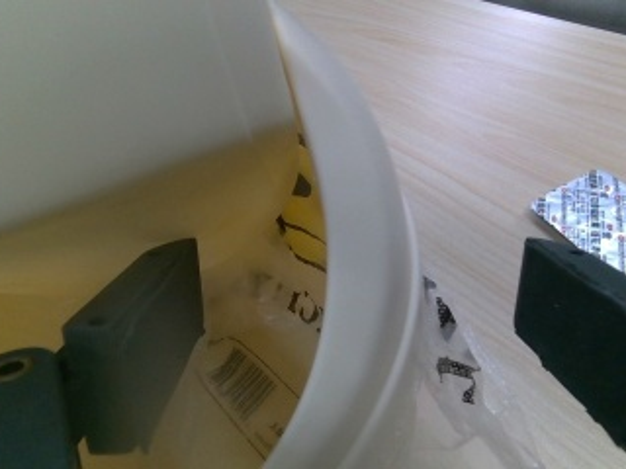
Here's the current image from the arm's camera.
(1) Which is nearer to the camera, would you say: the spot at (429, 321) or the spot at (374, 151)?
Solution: the spot at (374, 151)
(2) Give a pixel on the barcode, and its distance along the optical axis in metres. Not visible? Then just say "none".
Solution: (245, 376), 0.216m
